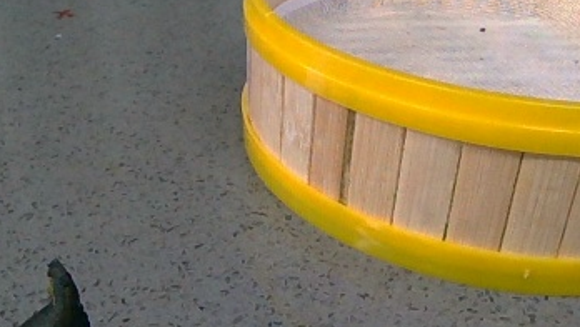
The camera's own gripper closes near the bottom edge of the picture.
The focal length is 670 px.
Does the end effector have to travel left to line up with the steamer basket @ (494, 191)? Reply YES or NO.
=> NO
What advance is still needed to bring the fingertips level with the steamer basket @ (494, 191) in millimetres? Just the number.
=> 93
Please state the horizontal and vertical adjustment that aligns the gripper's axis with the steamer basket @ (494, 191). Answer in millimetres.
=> 50 to the right, 34 down
